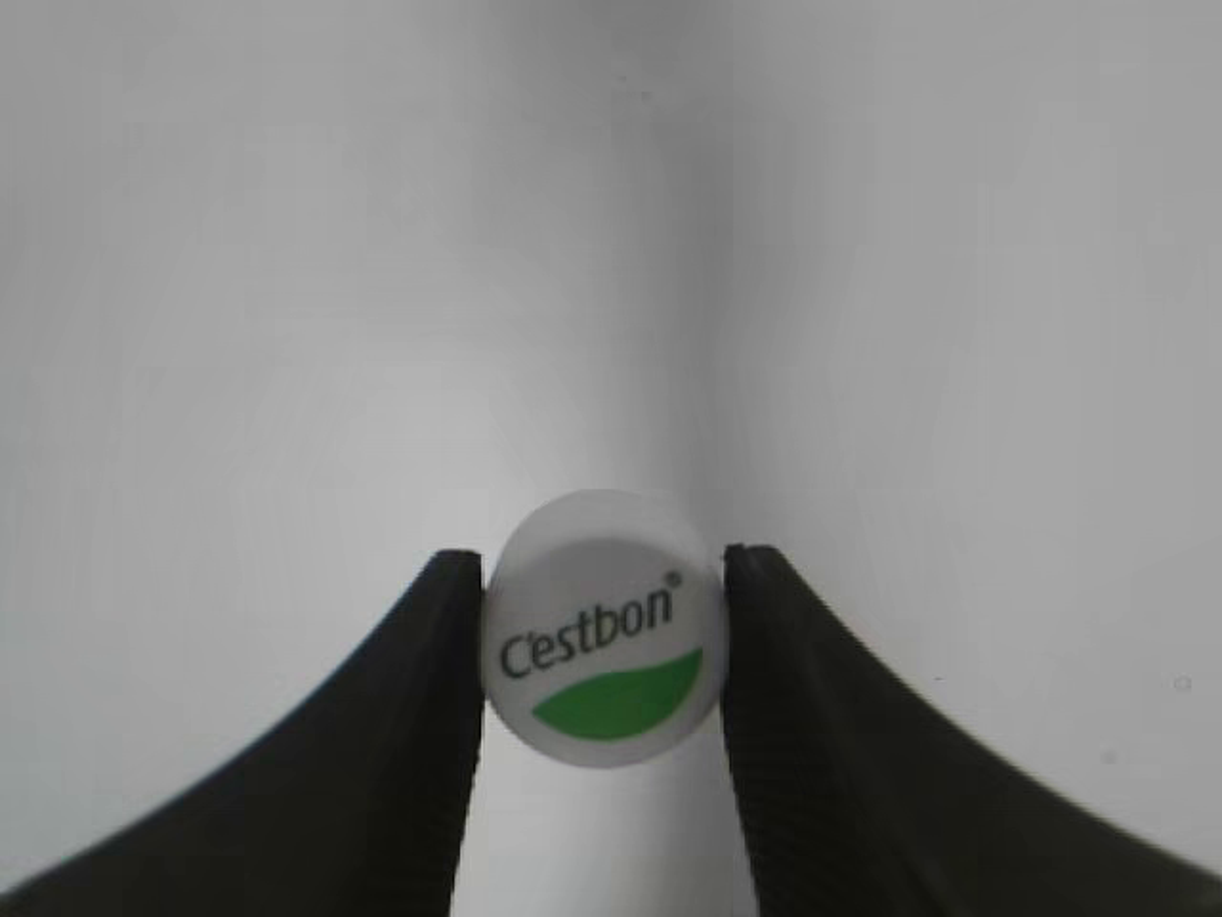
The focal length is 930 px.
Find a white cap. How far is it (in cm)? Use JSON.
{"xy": [604, 652], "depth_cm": 10.4}
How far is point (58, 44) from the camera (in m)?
0.256
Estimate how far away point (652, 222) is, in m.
0.276
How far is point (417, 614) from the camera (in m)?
0.098
